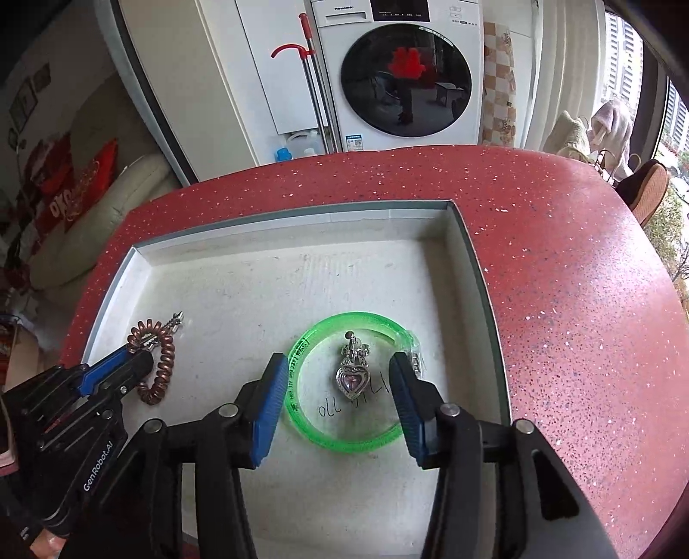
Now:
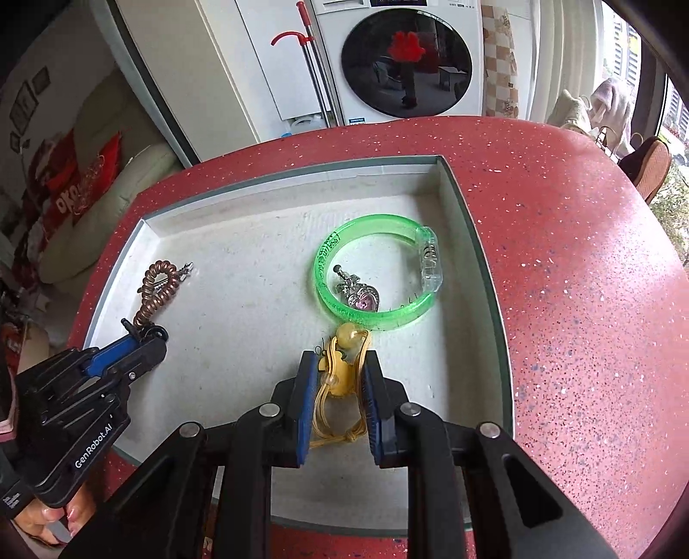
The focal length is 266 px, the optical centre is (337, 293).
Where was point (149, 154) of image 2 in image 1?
[144, 163]
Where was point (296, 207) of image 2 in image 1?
[296, 248]
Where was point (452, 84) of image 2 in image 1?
[449, 101]
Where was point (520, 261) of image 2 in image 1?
[525, 313]
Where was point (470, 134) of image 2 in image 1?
[475, 167]
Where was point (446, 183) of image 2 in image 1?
[454, 228]
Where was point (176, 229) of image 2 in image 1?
[169, 259]
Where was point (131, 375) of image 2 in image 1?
moved
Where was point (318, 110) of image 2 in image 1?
[315, 125]
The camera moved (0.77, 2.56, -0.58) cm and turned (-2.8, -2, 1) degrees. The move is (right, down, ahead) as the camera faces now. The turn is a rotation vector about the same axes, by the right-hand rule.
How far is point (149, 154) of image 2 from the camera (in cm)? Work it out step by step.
Match in image 1: (144, 163)
Lens distortion: too large to triangulate
Depth by eye: about 69.2 cm
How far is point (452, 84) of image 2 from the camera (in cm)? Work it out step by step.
Match in image 1: (449, 101)
Lens distortion: too large to triangulate
Depth by eye: about 71.4 cm
